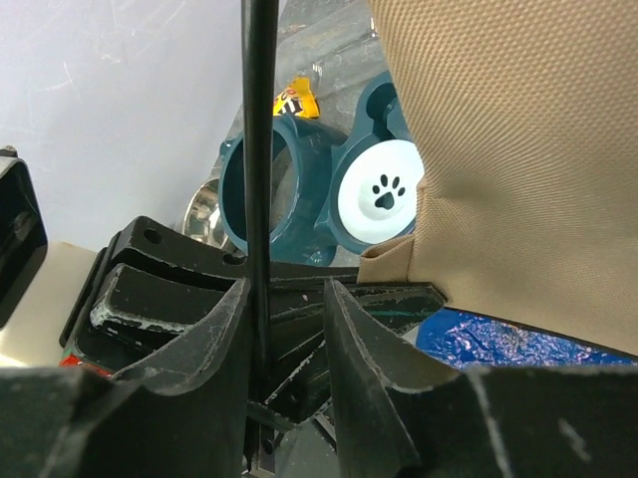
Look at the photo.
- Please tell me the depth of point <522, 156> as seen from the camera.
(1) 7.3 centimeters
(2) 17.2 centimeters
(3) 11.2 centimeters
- 3
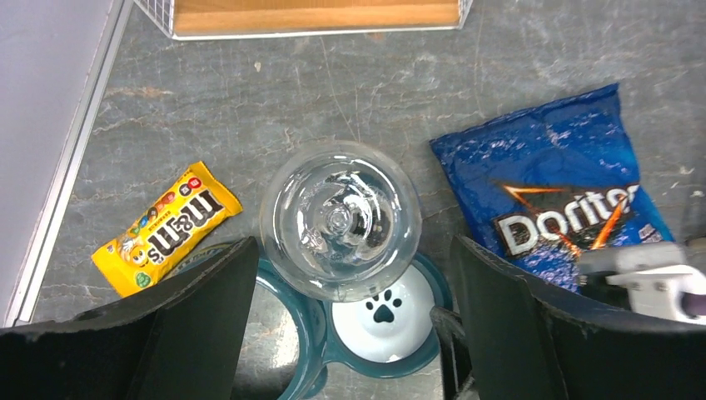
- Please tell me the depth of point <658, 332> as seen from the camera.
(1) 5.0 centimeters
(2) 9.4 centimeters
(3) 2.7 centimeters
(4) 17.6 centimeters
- 1
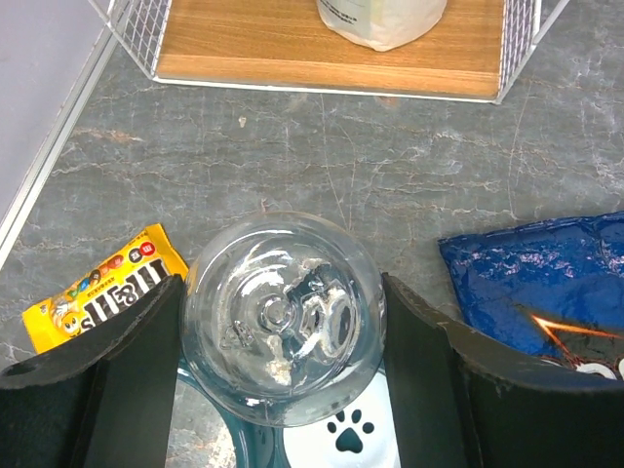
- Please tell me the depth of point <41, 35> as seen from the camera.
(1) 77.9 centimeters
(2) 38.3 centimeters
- 2
